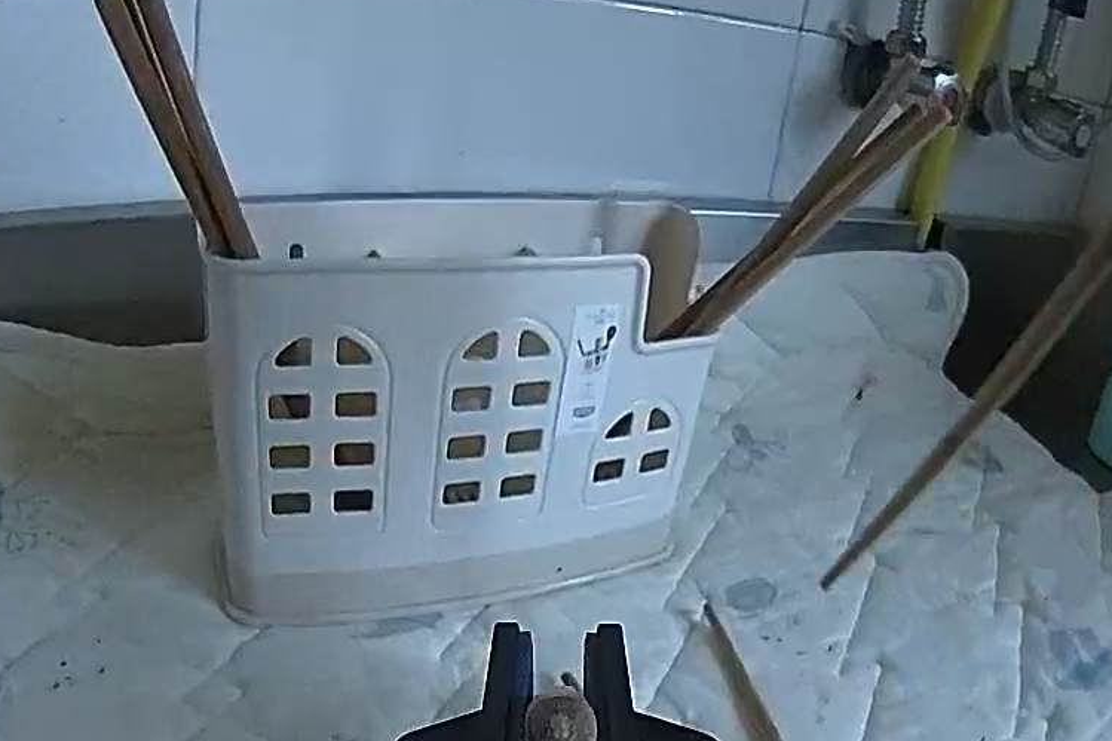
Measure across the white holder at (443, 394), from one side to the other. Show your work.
True span ≈ 15.6 cm
Opposite edges: (455, 199), (470, 601)
Span in pixels = √((470 - 455)² + (601 - 199)²) = 402 px
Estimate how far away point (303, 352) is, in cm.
28.3
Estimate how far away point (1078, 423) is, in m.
0.61
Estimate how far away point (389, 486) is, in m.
0.32
